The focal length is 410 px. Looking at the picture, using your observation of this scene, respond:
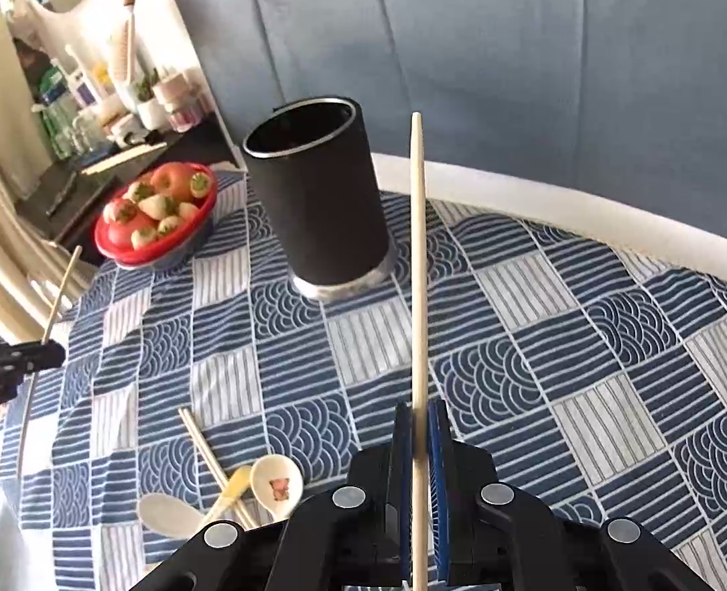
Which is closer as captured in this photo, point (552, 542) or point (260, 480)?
point (552, 542)

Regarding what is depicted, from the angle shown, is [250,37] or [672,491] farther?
[250,37]

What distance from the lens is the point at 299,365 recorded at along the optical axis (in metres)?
0.360

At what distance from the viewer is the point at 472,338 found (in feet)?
1.107

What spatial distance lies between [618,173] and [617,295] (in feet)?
0.455

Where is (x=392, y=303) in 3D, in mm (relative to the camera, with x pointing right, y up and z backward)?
(26, -8, -380)

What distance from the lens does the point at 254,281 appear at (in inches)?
17.24

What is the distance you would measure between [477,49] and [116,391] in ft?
1.706

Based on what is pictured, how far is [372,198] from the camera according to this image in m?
0.355

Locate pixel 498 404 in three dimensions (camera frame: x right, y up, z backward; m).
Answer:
(0.102, -0.083, -0.295)

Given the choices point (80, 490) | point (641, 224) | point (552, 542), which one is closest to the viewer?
point (552, 542)

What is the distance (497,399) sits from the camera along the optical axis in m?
0.298

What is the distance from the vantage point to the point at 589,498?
231mm

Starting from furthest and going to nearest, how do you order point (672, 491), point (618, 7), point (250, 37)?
1. point (250, 37)
2. point (618, 7)
3. point (672, 491)

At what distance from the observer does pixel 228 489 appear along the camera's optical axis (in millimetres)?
285

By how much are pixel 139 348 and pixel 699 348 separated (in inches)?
22.44

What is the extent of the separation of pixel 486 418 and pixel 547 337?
0.090 m

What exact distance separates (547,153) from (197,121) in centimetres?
56.4

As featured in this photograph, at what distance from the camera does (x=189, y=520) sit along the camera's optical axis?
273 mm

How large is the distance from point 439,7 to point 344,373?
36.2cm

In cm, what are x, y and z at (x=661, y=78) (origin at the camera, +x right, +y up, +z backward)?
(25.7, 20.0, -25.8)

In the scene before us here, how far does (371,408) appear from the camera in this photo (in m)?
0.316

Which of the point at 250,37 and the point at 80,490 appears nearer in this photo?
the point at 80,490
